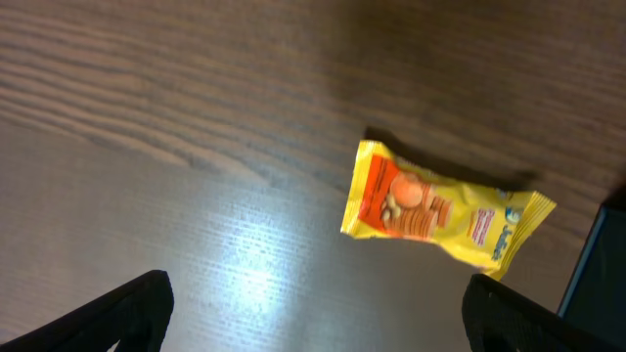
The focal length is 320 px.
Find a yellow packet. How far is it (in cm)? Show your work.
Position in the image: (412, 204)
Edges: (351, 185), (525, 240)
Size in the image = sqrt((525 - 351)^2 + (240 - 185)^2) = 182 px
Actual size ≈ 11.4 cm
Distance = focal length * actual size / size in the image = 320 * 11.4 / 182 = 20.0 cm
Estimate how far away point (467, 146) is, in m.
0.21
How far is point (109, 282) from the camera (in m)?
0.26
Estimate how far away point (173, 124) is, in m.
0.23
